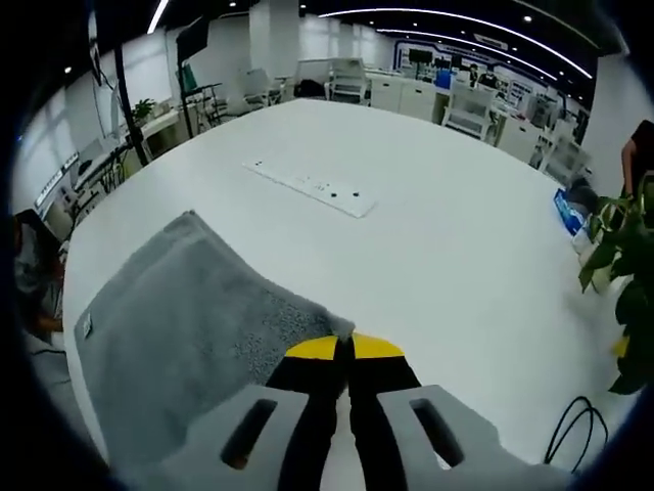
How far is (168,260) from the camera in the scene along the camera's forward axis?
224mm

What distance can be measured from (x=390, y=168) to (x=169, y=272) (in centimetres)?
41.1

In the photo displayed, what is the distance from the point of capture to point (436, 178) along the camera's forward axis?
381 millimetres

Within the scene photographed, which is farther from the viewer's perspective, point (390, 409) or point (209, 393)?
point (209, 393)

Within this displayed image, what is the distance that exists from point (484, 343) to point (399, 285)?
0.12 m

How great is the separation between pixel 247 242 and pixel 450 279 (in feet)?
0.85

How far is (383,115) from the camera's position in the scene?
68.5 cm

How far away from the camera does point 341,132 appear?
533 mm

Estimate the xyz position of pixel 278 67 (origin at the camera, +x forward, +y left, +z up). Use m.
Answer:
(3.045, 1.143, 3.325)

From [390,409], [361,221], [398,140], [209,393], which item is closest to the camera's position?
[390,409]

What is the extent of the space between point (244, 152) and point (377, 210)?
1.197ft

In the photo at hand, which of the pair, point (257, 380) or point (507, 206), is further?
point (507, 206)

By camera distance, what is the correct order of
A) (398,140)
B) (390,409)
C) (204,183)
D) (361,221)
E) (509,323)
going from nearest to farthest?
(390,409) → (509,323) → (361,221) → (204,183) → (398,140)

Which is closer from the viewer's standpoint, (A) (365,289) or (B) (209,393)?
(B) (209,393)

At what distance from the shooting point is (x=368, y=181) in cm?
36.3

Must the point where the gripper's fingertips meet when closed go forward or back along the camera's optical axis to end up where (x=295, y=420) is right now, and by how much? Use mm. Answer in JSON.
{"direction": "back", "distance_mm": 79}

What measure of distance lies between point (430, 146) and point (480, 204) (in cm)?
24.2

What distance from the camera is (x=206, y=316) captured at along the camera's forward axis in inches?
7.05

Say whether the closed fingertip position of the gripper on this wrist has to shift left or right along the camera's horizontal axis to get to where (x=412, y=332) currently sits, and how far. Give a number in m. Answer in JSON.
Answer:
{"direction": "right", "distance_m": 0.062}

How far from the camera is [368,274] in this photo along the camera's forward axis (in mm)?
237

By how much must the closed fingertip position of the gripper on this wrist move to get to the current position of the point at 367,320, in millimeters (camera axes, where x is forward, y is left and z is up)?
(73, -18, -24)

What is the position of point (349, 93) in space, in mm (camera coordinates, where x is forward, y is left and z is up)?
(2245, -151, 1824)

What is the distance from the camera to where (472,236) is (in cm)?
27.5

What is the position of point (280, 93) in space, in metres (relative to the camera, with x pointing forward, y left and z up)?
(2.792, 0.918, 2.341)

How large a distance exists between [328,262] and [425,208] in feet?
0.59

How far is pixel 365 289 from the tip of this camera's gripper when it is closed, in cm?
9.8

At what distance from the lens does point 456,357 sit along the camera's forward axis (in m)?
0.17
